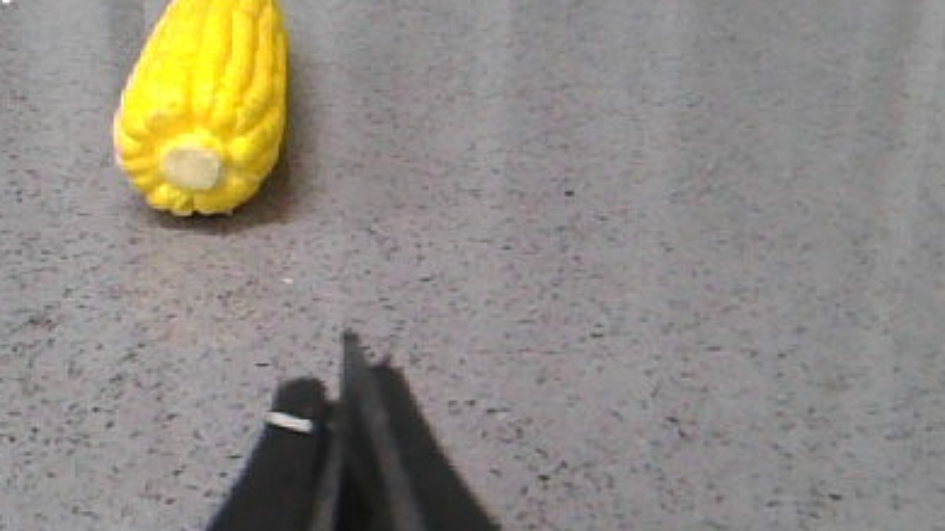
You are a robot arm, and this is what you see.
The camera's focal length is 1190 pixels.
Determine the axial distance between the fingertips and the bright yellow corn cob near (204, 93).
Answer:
9.2 inches
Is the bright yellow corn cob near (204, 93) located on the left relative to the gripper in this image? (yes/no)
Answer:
Yes
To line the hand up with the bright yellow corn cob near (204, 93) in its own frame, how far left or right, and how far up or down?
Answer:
1.6 inches left and 1.5 inches down
